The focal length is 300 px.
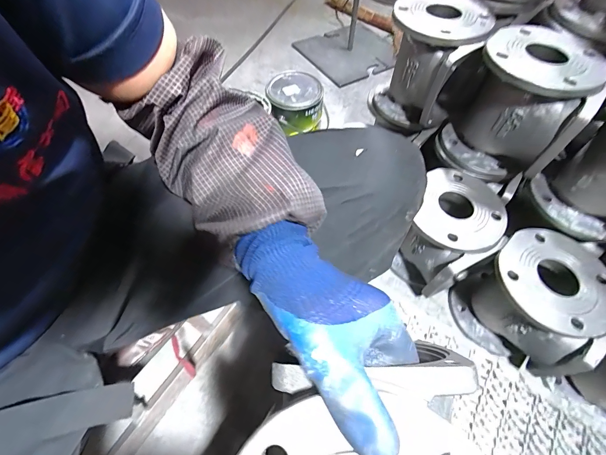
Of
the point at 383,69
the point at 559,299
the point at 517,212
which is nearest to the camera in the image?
the point at 559,299

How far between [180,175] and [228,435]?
49.8 cm

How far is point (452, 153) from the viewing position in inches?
23.73

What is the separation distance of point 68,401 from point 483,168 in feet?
2.268

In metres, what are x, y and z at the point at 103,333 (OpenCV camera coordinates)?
(-0.190, 0.100, 0.289)

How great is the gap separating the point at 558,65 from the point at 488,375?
456mm

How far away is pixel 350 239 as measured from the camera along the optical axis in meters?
0.286

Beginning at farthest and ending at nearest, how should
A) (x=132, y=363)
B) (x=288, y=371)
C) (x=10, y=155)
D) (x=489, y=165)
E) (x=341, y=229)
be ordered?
(x=489, y=165) > (x=132, y=363) > (x=341, y=229) > (x=288, y=371) > (x=10, y=155)

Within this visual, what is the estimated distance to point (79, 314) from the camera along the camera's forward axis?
0.259 meters

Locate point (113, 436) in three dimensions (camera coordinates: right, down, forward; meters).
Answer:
(-0.317, 0.349, 0.517)

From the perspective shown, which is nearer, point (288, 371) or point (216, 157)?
point (288, 371)

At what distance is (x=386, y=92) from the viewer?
0.675 metres

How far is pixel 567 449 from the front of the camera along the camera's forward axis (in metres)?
0.373

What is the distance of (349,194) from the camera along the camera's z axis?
10.51 inches

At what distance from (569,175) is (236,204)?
23.73 inches

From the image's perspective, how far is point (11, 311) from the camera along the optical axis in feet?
0.623

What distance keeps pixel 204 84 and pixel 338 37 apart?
44.85 inches

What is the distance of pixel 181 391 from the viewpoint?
56.6cm

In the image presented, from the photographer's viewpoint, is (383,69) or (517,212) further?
(383,69)

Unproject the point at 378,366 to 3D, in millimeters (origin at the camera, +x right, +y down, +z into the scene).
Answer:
(50, 91, 201)

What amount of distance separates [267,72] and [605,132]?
0.959 m

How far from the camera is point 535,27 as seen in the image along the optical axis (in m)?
0.479

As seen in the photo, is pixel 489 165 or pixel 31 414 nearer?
pixel 31 414
